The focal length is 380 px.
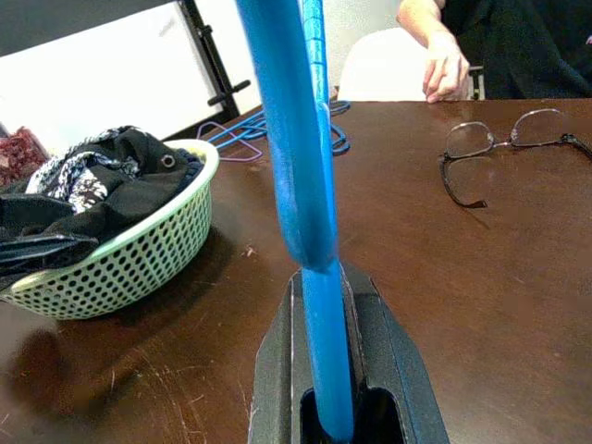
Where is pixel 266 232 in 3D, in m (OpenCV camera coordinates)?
(-0.033, 0.017, 0.420)

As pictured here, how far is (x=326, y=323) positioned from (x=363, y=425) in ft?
0.07

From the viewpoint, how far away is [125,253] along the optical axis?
1.028 ft

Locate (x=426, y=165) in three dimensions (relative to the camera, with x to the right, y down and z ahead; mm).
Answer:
(152, -61, 433)

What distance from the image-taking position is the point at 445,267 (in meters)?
0.29

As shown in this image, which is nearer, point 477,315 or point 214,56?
point 477,315

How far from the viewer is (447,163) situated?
423 millimetres

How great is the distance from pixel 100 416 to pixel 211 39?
0.95 metres

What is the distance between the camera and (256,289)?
1.129 ft

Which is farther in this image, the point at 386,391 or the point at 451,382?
the point at 451,382

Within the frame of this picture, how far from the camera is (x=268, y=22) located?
4.6 centimetres

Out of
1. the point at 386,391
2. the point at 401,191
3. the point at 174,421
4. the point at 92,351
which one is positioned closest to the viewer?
the point at 386,391

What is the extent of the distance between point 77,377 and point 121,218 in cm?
13.8

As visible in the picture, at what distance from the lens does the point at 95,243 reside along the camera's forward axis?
29.1cm

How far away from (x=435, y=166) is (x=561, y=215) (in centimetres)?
14.9

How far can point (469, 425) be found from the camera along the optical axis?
195 mm

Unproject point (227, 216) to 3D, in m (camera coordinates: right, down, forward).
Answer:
(-0.088, -0.001, 0.478)

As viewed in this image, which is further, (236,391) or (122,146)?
(122,146)

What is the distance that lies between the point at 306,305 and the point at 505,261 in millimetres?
266

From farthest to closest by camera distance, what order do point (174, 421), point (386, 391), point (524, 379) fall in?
point (174, 421) → point (524, 379) → point (386, 391)

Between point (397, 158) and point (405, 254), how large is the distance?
0.615ft

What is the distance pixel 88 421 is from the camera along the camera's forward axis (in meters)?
0.27

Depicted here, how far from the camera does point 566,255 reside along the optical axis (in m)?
0.27
